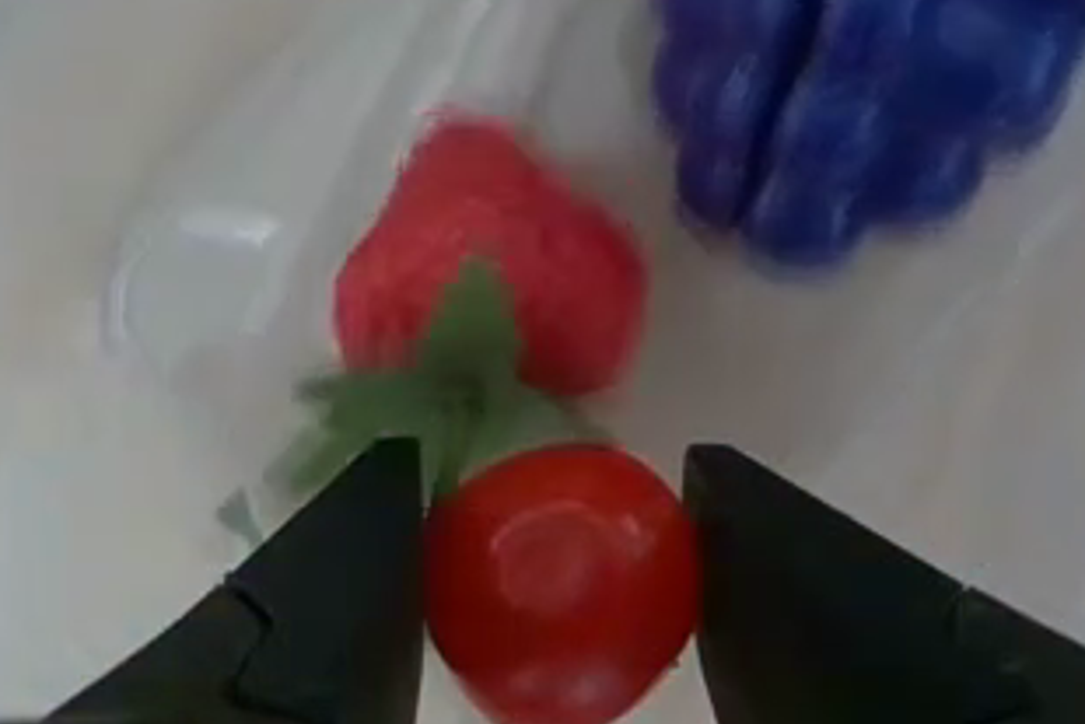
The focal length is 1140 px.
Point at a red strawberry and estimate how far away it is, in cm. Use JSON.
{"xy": [484, 208], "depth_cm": 10.9}
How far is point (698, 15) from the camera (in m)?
0.106
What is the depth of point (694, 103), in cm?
11.0
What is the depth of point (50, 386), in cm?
14.2
